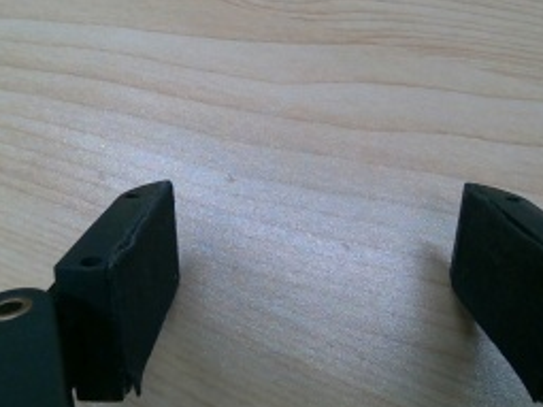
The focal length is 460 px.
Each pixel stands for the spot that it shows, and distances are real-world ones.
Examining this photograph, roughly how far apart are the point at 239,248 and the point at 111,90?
0.062m

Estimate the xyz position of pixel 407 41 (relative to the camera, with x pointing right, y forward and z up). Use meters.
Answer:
(0.042, 0.141, 0.050)

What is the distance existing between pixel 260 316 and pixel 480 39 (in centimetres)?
10.8

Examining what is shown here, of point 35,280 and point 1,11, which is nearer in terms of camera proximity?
point 35,280

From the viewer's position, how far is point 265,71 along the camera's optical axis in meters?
0.136

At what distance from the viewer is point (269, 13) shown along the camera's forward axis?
5.81 inches

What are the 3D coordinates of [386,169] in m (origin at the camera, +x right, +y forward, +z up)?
(0.030, 0.119, 0.009)

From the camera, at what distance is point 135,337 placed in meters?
0.070

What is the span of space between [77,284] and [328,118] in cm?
8.4

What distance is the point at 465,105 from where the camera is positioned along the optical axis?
5.08 inches

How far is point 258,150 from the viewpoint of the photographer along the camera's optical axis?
122 mm

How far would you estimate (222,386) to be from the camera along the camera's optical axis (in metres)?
0.095

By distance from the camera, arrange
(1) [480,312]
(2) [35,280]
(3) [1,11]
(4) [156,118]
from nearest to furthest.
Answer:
(1) [480,312]
(2) [35,280]
(4) [156,118]
(3) [1,11]

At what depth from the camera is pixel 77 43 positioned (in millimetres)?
142

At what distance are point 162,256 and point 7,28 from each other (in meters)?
0.110

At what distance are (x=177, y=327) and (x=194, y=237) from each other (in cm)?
2.1

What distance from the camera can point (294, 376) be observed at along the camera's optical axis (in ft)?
0.314

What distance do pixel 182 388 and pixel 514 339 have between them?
6.3 centimetres

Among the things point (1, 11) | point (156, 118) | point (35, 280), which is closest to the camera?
point (35, 280)

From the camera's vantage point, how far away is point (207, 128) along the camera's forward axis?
126 millimetres

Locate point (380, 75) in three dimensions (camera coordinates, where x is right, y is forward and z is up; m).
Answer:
(0.032, 0.134, 0.037)

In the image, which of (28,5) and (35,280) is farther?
(28,5)
